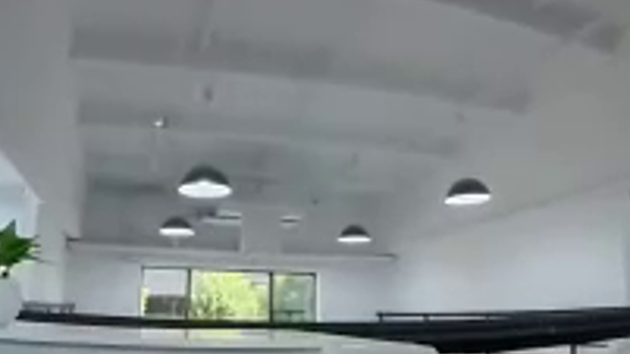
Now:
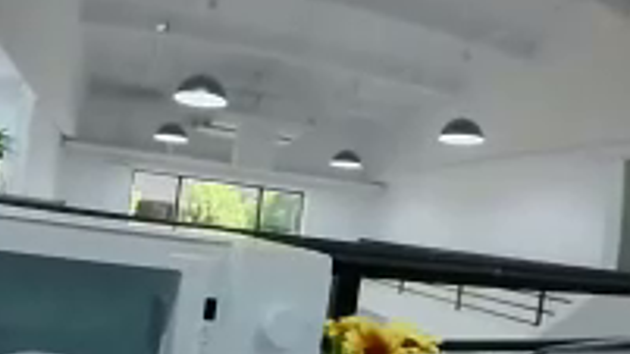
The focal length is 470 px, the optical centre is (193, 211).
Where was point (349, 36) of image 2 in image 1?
[343, 112]
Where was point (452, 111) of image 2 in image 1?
[454, 173]
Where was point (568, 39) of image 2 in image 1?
[557, 85]
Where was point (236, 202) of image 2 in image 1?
[247, 289]
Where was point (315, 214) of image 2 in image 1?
[328, 293]
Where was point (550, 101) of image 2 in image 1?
[548, 149]
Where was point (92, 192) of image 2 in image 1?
[101, 293]
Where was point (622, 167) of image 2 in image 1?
out of view
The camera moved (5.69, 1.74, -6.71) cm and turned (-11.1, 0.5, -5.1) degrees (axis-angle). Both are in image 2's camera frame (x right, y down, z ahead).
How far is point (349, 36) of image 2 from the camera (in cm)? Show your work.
Match in image 1: (343, 112)
Lens distortion: too large to triangulate
Depth by eye: about 496.8 cm
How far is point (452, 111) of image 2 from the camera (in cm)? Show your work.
Match in image 1: (454, 173)
Lens distortion: too large to triangulate
Depth by eye: about 573.7 cm
